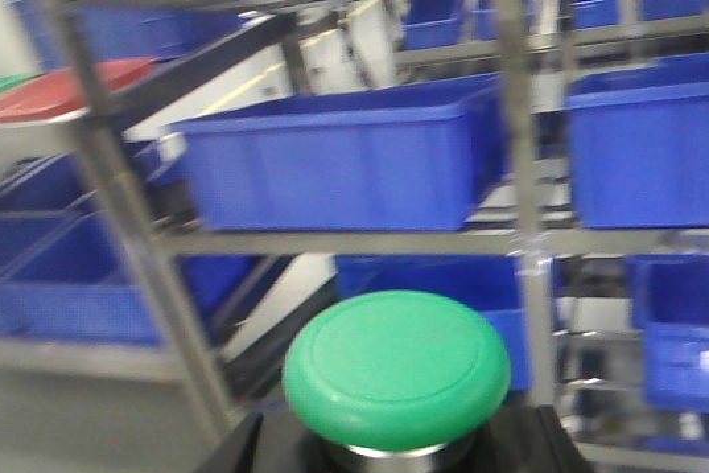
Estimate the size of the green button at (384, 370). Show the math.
Actual size ≈ 3.5 cm
Opposite edges: (284, 370), (508, 370)
Apparent size = 508 - 284 = 224 px
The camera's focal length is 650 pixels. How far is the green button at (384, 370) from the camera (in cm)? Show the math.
Distance from the camera = focal length · actual size / apparent size = 650 · 3.5 / 224 = 10.2 cm
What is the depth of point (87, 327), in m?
1.40
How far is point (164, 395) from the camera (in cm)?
185.1
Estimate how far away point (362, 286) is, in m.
1.57
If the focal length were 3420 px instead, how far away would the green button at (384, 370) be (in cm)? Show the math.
Distance from the camera = focal length · actual size / apparent size = 3420 · 3.5 / 224 = 53.4 cm
